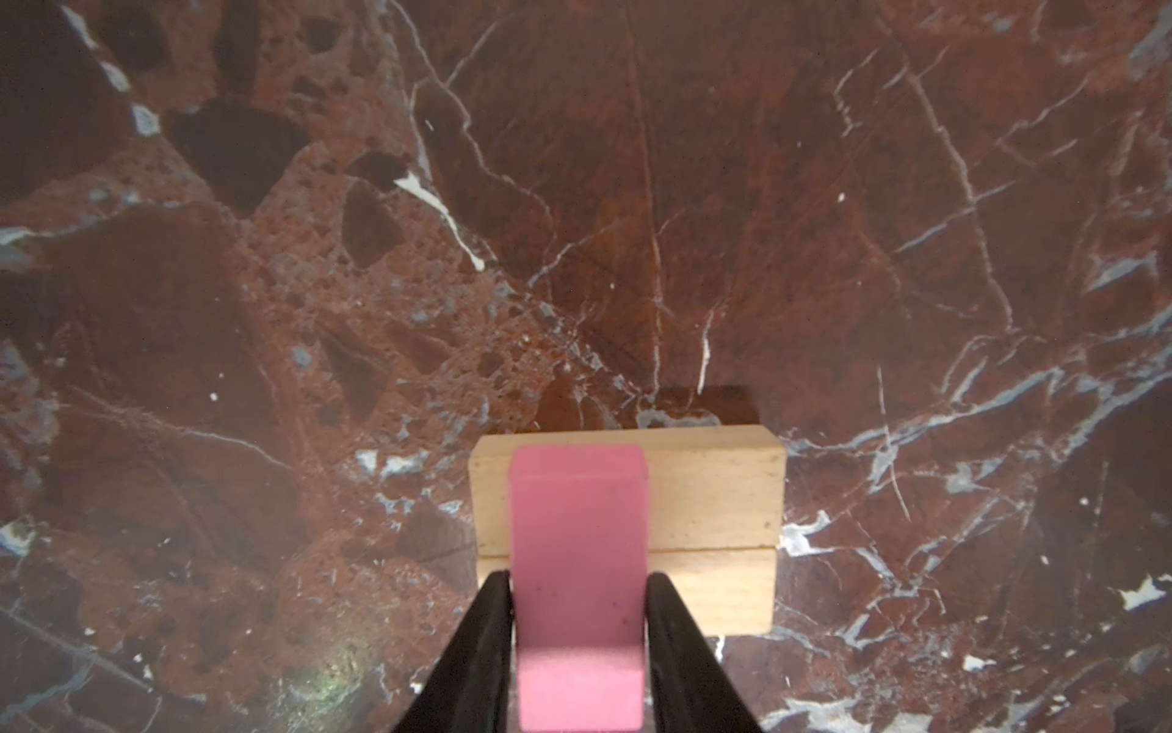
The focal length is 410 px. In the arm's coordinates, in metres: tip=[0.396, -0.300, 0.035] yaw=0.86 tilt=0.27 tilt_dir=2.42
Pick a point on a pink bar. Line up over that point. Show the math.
Pink bar: pixel (575, 487)
Spot straight below the gripper: (580, 603)
Error right in the picture ≈ -0.001 m
Error up in the picture ≈ 0.030 m
Picture right, in the arm's axes = (cos(yaw), sin(yaw)) = (cos(0.86), sin(0.86)) = (0.652, 0.758)
Picture up, in the arm's axes = (-sin(yaw), cos(yaw)) = (-0.758, 0.652)
Move = error right × picture right + error up × picture up = -0.001 × (0.652, 0.758) + 0.030 × (-0.758, 0.652) = (-0.023, 0.019) m
New position = tip + move = (0.396, -0.300) + (-0.023, 0.019) = (0.373, -0.281) m
Distance to move = √((-0.023)² + 0.019²) = 0.030 m
Lined up before moving (within 0.02 m)? 0.030 ≥ 0.02, so no
